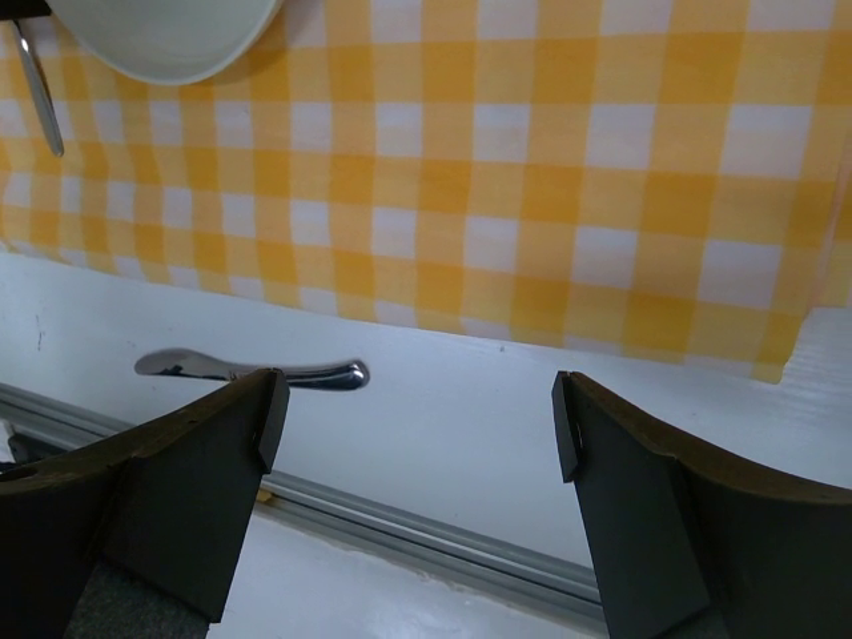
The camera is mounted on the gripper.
the yellow-and-white checked cloth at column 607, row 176 horizontal side vs hand	right
claw tip to the round white plate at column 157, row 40 distance	27.0 cm
the yellow-and-white checked cloth forward separation from the jaw tips along the approach axis	10.6 cm
